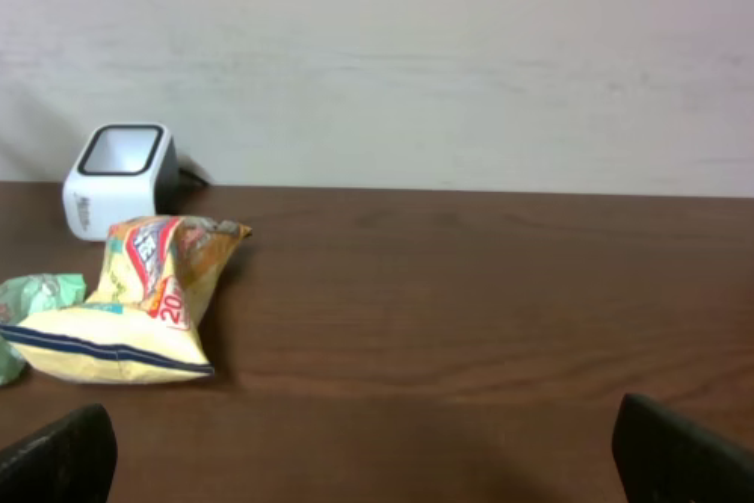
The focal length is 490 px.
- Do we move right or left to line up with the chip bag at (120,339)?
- Left.
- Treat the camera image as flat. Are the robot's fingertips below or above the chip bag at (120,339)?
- Below.
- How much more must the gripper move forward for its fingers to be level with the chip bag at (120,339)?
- Around 6.8 in.
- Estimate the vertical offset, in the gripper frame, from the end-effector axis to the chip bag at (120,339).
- 3.4 in down.
